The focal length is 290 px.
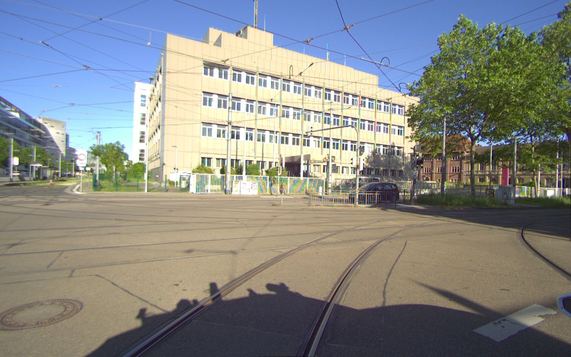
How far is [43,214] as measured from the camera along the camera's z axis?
986 centimetres

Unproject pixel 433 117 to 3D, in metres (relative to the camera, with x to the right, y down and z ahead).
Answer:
(11.62, -4.88, 23.37)

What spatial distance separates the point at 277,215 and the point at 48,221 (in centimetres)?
767

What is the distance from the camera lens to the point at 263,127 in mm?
50922

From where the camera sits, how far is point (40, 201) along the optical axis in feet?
46.5

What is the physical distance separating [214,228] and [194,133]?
130 ft

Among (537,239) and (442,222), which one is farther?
(442,222)

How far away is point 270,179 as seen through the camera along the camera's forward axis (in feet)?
125

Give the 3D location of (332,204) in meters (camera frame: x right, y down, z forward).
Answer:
(2.70, 1.38, 17.85)

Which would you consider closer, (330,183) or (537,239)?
(537,239)

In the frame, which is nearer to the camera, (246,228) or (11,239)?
(11,239)

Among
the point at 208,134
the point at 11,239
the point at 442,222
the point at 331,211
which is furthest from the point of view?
the point at 208,134

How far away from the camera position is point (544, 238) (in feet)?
28.8

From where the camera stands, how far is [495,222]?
500 inches

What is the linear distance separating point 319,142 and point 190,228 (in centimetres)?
5058

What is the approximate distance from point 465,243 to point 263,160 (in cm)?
4510

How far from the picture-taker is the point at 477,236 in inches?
349

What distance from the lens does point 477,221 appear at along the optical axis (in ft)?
41.4

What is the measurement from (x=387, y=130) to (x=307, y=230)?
63.1m

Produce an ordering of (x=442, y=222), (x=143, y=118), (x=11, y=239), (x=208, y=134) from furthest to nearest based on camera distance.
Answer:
(x=143, y=118)
(x=208, y=134)
(x=442, y=222)
(x=11, y=239)

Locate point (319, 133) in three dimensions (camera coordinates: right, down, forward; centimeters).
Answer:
(616, -885, 5683)

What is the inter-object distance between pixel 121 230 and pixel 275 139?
1799 inches

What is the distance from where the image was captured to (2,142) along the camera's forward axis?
47.4 metres
